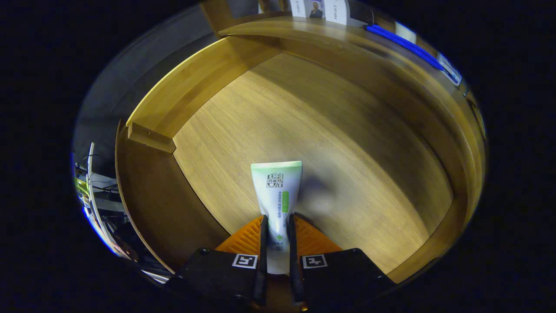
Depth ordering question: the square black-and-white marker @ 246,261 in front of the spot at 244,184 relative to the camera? yes
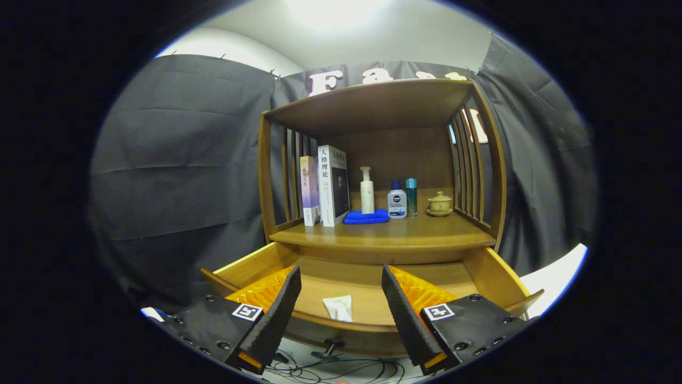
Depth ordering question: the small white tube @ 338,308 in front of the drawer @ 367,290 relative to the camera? yes
